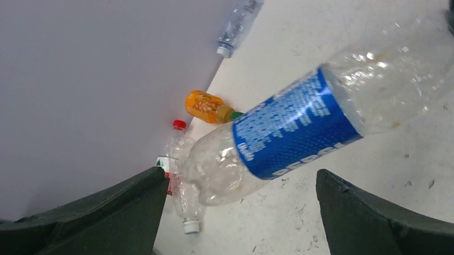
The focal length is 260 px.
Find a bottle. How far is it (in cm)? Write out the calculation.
Location: (285, 132)
Edges: (317, 68), (352, 141)
Span in the image = sqrt((352 - 317)^2 + (141 - 68)^2) = 81 px
True span: about 5.0 cm
Depth = focal length * true span / span in the image = 260 * 5.0 / 81 = 16.0 cm
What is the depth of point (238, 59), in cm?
64.9
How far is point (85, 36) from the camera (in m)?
0.479
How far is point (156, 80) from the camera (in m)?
0.594
